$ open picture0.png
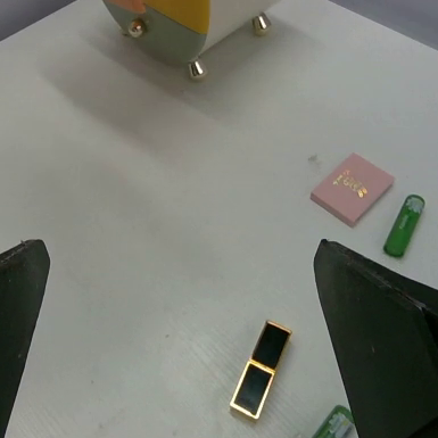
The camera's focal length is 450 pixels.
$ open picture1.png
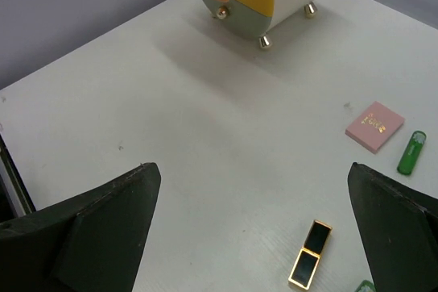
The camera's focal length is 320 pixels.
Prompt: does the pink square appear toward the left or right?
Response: Right.

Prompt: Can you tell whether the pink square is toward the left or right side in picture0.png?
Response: Right.

